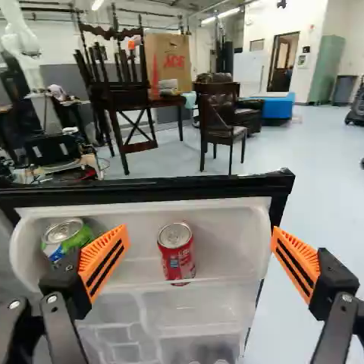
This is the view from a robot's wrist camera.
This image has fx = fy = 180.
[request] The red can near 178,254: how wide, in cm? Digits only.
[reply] 5.0
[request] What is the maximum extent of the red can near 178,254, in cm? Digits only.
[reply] 9.1
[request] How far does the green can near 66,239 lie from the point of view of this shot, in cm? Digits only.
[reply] 25.2
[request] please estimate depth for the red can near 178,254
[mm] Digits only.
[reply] 265
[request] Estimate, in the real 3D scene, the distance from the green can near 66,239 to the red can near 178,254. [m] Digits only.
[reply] 0.157
